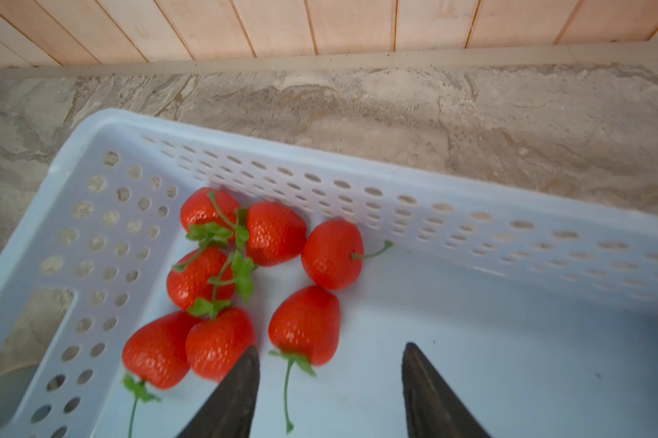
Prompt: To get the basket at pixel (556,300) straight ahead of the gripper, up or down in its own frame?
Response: It's down.

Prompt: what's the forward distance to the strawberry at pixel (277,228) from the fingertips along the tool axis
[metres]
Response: 0.076 metres or so.

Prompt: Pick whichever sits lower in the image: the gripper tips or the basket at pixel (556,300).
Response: The gripper tips are lower in the image.

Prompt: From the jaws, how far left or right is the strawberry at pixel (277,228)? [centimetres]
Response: Just about 3.6 centimetres left.

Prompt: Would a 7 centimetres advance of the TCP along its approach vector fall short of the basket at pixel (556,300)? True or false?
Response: False.

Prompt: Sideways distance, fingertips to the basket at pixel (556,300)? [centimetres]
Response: Should be 12.8 centimetres right.

